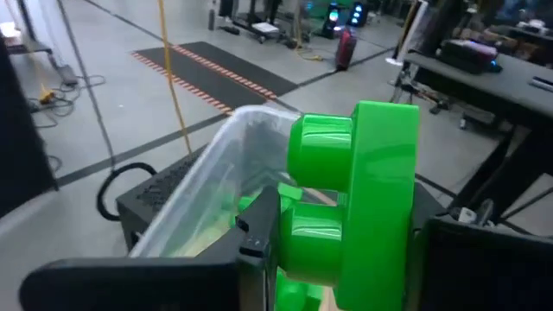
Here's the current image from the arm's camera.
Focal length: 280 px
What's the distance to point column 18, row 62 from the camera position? 2.21 meters
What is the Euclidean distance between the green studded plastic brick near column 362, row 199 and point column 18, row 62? 3.09 meters
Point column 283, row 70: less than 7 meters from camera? Yep
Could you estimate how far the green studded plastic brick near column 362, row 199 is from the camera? 0.09 meters
